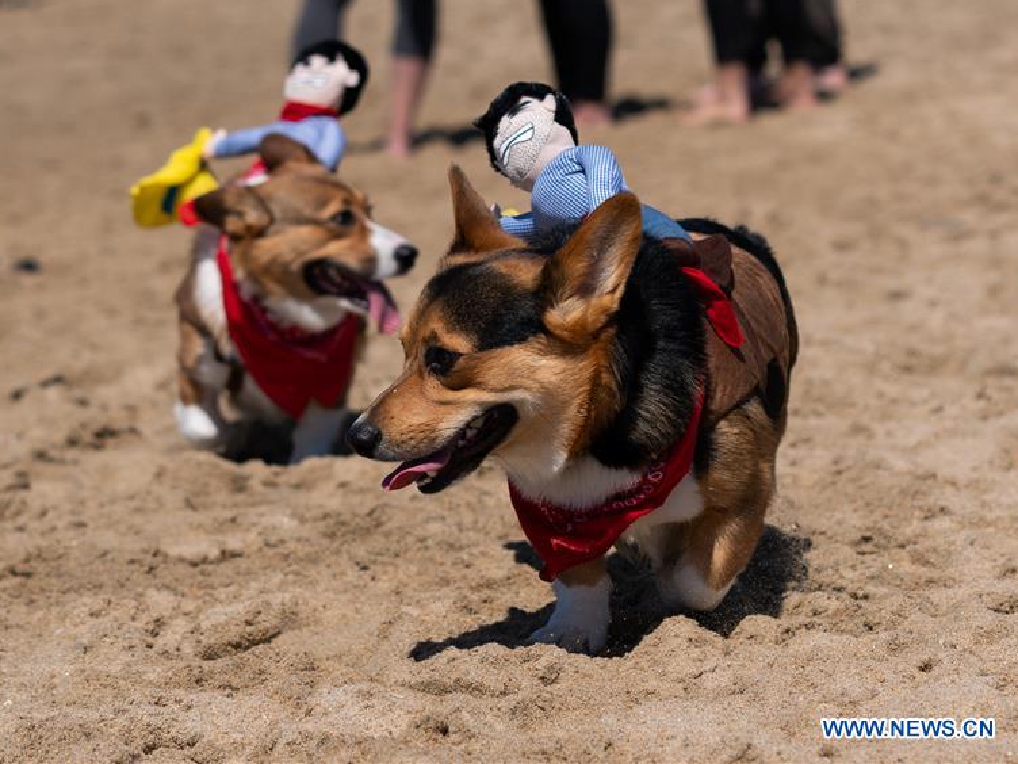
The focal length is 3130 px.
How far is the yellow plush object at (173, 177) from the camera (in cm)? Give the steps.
Edge pixels: (130, 206), (214, 135)
Real size ~ 36.6 cm
Apparent size = sqrt((214 - 130)**2 + (206 - 135)**2) = 110 px
Distance = focal length * real size / apparent size = 3130 * 36.6 / 110 = 1041.4 cm
